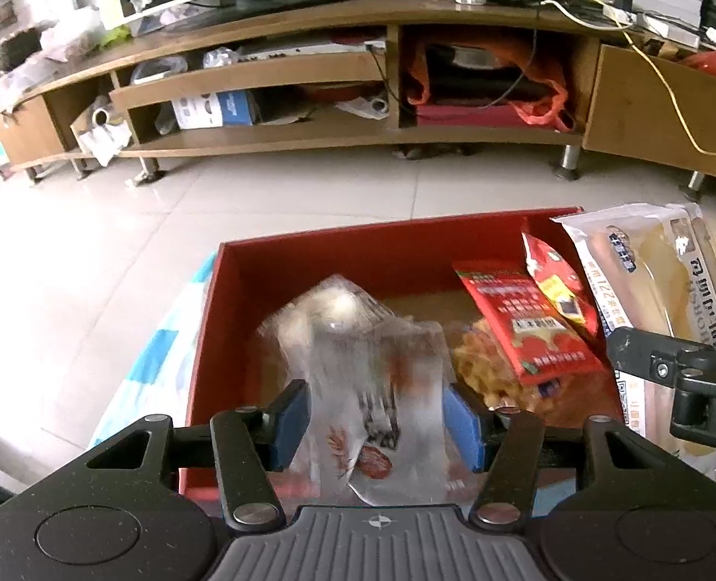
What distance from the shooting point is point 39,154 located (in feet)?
3.581

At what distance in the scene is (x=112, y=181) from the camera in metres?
1.129

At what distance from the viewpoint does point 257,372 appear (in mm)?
289

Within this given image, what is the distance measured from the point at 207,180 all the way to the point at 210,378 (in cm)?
92.1

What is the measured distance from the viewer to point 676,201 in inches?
31.72

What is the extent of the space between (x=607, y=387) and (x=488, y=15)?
0.706 m

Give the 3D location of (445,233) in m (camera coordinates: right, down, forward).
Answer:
(0.065, -0.043, 0.303)

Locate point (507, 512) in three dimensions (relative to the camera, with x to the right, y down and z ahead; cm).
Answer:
(2.4, 3.7, 5.8)

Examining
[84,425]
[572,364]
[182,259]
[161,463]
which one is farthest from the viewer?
[182,259]

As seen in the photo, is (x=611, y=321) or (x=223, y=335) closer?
(x=611, y=321)

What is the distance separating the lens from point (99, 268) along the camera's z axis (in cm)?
85.1

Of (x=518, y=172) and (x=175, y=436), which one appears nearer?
(x=175, y=436)

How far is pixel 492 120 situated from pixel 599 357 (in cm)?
68.5

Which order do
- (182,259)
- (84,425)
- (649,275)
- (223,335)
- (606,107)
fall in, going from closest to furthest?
(649,275)
(223,335)
(84,425)
(606,107)
(182,259)

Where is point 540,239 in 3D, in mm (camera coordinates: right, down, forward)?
(147, -42, 311)

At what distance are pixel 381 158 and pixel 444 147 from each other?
0.159 meters

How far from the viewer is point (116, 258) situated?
864mm

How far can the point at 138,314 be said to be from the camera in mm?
735

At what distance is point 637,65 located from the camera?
566 mm

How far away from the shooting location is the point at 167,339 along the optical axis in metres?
0.326

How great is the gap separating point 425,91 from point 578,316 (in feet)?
2.152

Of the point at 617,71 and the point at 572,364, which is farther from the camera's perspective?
the point at 617,71

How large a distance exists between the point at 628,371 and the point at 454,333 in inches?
6.30
